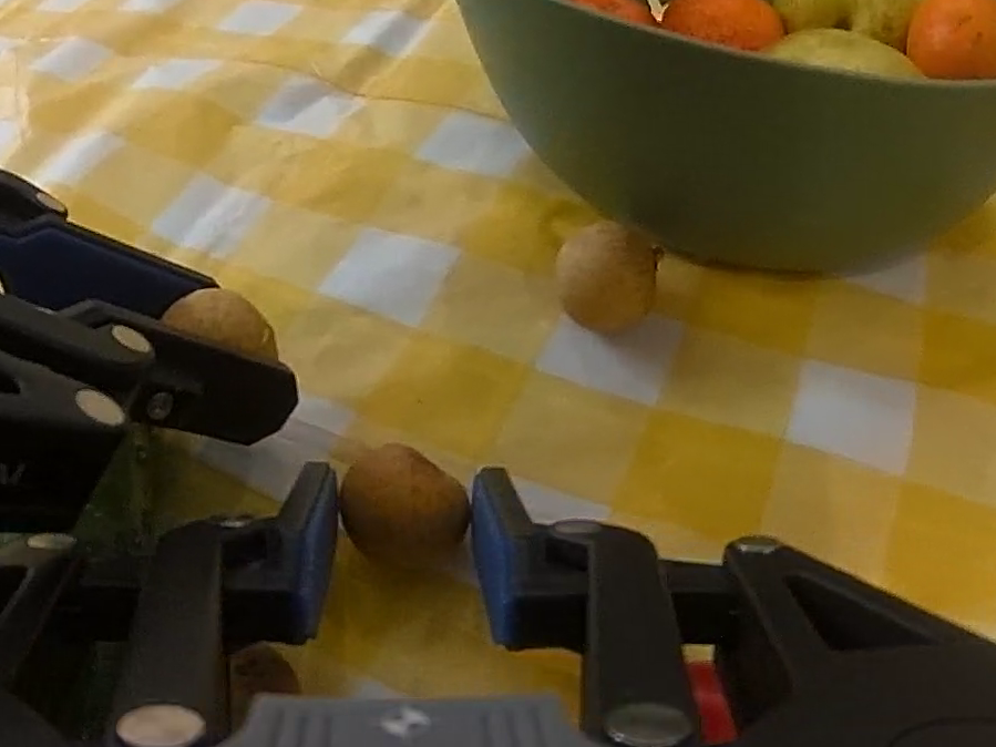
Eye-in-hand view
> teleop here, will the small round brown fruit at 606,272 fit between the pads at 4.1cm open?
yes
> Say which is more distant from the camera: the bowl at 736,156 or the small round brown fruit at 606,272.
the small round brown fruit
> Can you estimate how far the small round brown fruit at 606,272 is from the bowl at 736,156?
4.1cm
